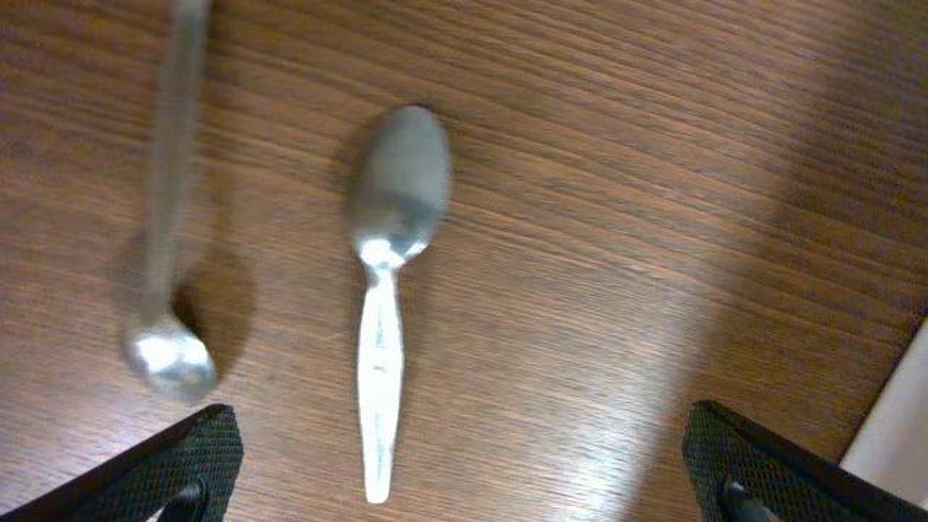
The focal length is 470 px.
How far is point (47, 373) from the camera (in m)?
0.154
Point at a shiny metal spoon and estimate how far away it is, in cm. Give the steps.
Pixel: (166, 353)
Edge pixels: (164, 66), (171, 396)
Span in the image = sqrt((171 - 164)^2 + (396 - 66)^2) = 330 px
Physical span: about 10.0 cm
Depth = focal length * physical span / span in the image = 470 * 10.0 / 330 = 14.2 cm
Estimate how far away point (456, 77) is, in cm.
13.2
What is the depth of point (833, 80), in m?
0.134
